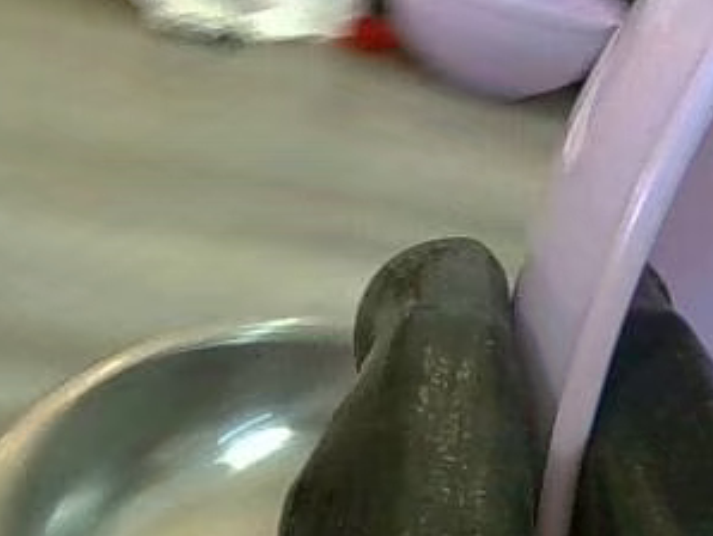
For this image, determine the depth of the spot at pixel (53,321). No need to be exact. Write numbers in words.
=> Twenty-seven centimetres
Please determine how far apart the spot at pixel (53,321) and the spot at pixel (183,362) are. No need to be exact. Write numbers in words.
=> Eight centimetres
The spot at pixel (96,410) is how far from the spot at pixel (72,228)? No need to be exact. Write numbers in words.
=> Thirteen centimetres
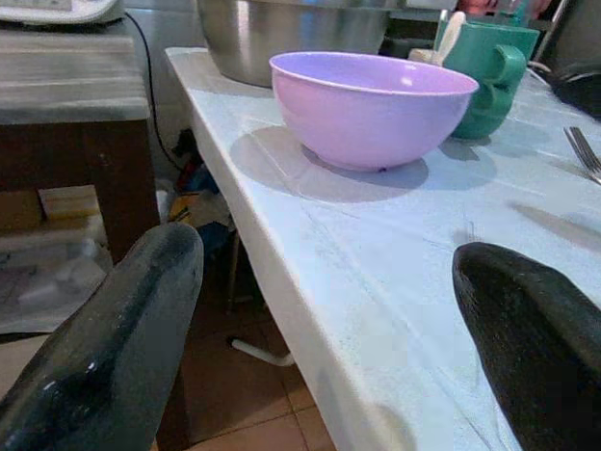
For this image, determine the depth of the spot at pixel (274,190). No need to be exact. Write numbers in words.
=> Twenty-five centimetres
Please determine how far apart the spot at pixel (248,46) and the spot at pixel (118,308) are. No need to be exact. Write numbers in words.
=> Forty-four centimetres
The spot at pixel (561,276) is how far from the spot at pixel (279,46)? No need to be exact. Write numbers in words.
=> Forty-two centimetres
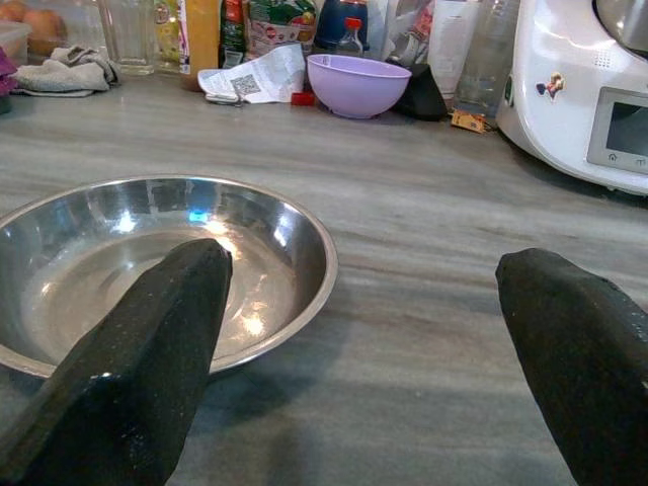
For this image, determine the depth of the spot at pixel (39,307). No need to be exact. Write numbers in words.
=> Eighteen centimetres
Please determine how far apart the spot at pixel (116,104) and the spot at pixel (230,45) are. No need to be exact. Write numbers in words.
=> Nineteen centimetres
The spot at pixel (608,56) is how far from the spot at pixel (394,100)? No need to be exact. Write numbers in words.
=> Twenty-three centimetres
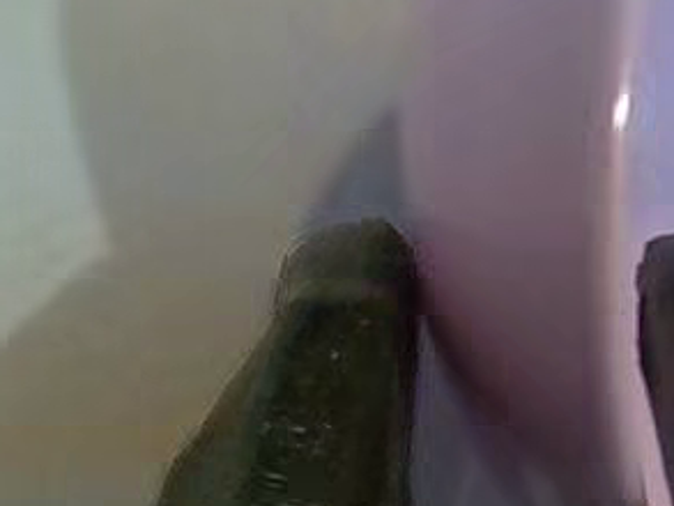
For this image, determine the depth of the spot at pixel (54,81). No need to be exact. Write numbers in words.
=> Eleven centimetres
Please determine how far apart the spot at pixel (113,3) and the spot at pixel (300,146) are. No need to be exact. Write numbers in words.
=> Three centimetres
The spot at pixel (654,405) is how far from the spot at pixel (70,302)? No need to be exact. Write numbers in words.
=> Six centimetres
